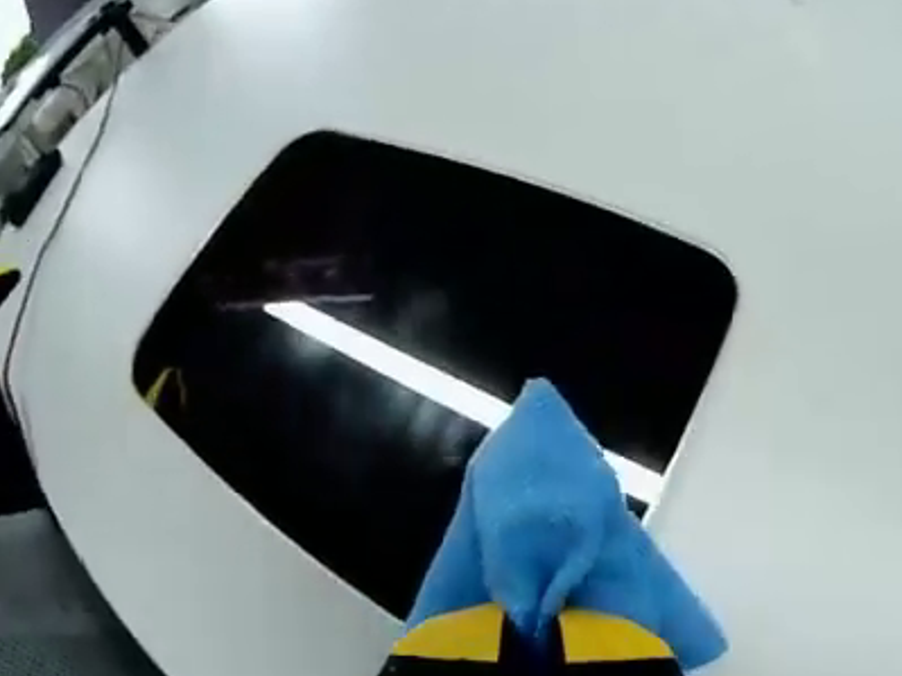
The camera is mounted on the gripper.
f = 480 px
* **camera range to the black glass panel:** 16.4 cm
